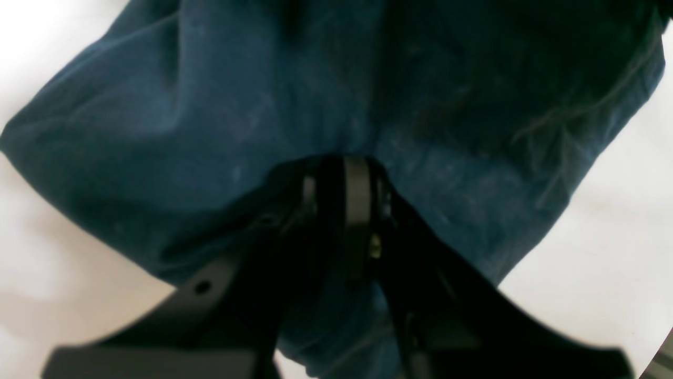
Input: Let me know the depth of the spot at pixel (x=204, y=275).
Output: About 6.3 cm.
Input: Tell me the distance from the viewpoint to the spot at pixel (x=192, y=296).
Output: About 5.8 cm.
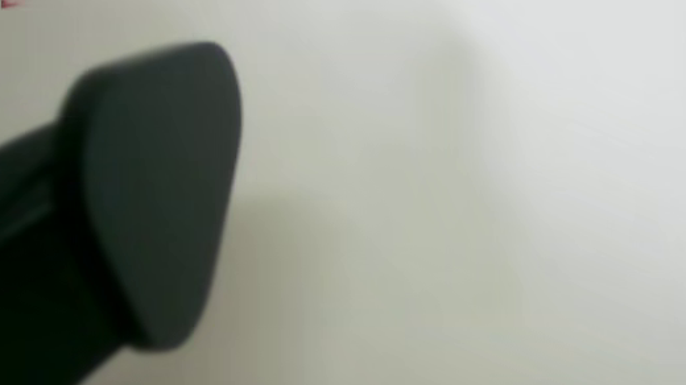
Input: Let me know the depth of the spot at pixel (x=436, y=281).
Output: About 21.8 cm.
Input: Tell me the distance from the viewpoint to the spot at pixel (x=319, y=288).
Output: About 23.2 cm.
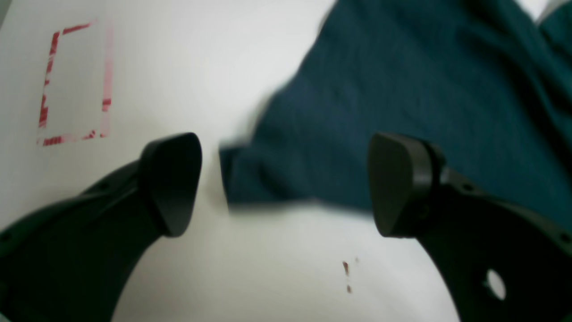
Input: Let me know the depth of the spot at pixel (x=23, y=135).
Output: About 26.6 cm.
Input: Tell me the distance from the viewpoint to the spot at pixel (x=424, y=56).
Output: About 24.3 cm.
